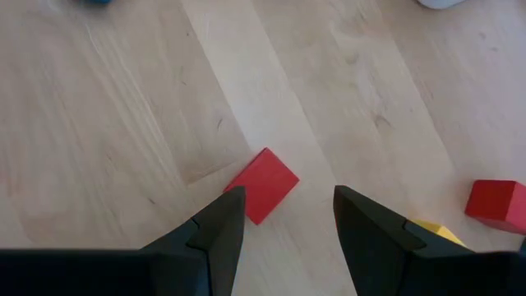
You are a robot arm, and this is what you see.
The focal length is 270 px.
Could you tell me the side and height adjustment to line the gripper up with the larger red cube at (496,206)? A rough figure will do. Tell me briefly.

Roughly 6 inches to the right and 2 inches down.

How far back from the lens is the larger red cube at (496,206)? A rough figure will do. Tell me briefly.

Approximately 7 inches.

